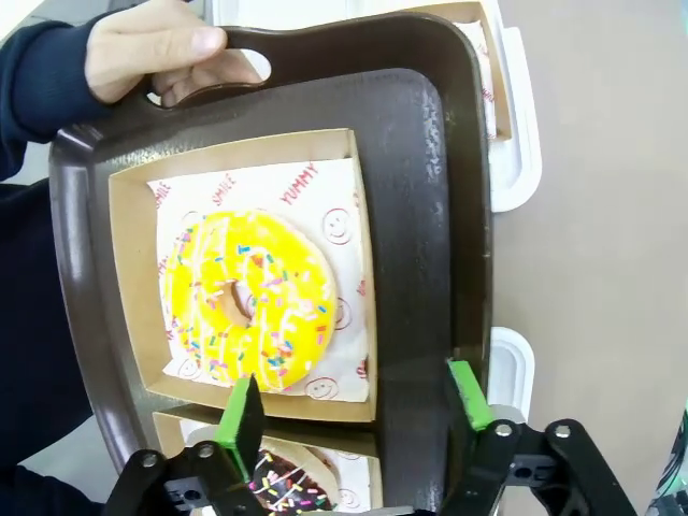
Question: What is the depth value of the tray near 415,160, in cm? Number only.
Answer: 17.5

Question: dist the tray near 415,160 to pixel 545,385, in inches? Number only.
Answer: 13.2

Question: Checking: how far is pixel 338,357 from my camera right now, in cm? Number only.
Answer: 18.5

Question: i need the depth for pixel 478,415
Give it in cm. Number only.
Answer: 10.7

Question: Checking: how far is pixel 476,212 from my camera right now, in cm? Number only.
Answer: 15.0

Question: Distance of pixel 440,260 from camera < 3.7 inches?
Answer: No.

